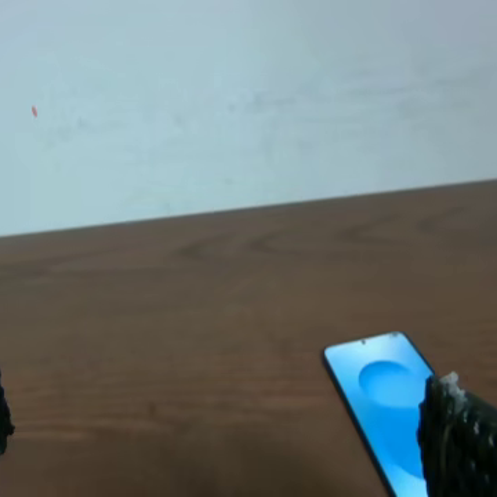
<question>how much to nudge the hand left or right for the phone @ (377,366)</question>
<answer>For the phone @ (377,366): 12.6 cm to the right.</answer>
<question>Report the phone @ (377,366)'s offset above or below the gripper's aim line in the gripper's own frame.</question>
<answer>In the end effector's frame, the vertical correction needed to align with the phone @ (377,366) is 16.7 cm down.</answer>
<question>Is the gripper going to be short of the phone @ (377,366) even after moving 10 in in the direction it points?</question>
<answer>Nope</answer>
